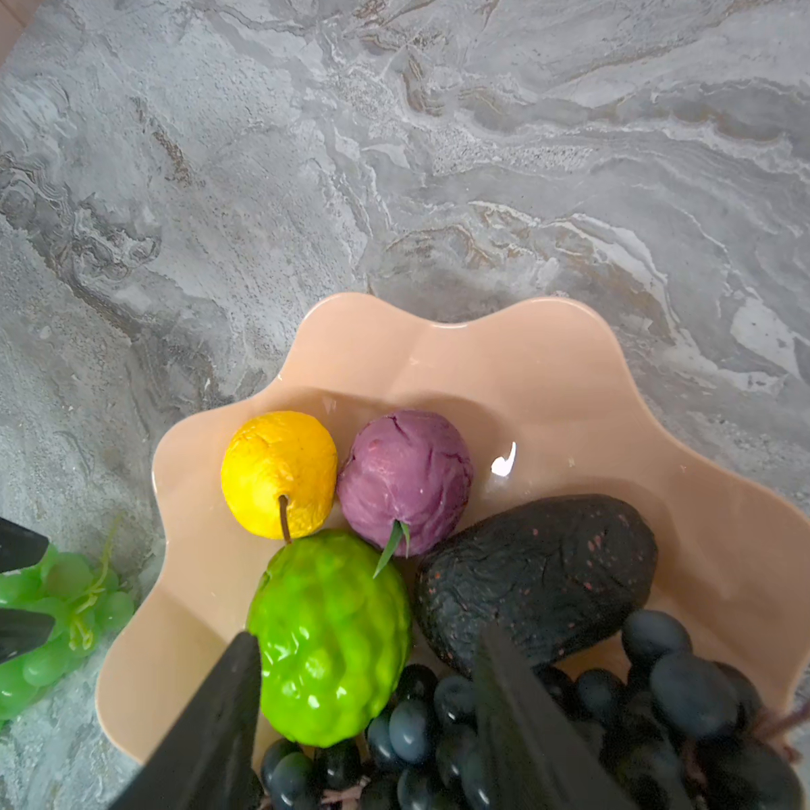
**To guide a person at the camera from the lemon to the avocado, do I say go left or right? Return JSON.**
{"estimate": "right"}

**After a vertical flip (top swapped with bottom), which half of the image would the avocado be in, right or left? Return JSON.**
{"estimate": "right"}

**With y growing downward, would a filter keeping objects whose y is smaller than the y of the lemon keep the lime fruit at (329, 630)? Return JSON.**
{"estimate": "no"}

**With the least rotation, the arm should get the lemon off the edge of the image. Should the camera yaw right or left? Return JSON.**
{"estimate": "right"}

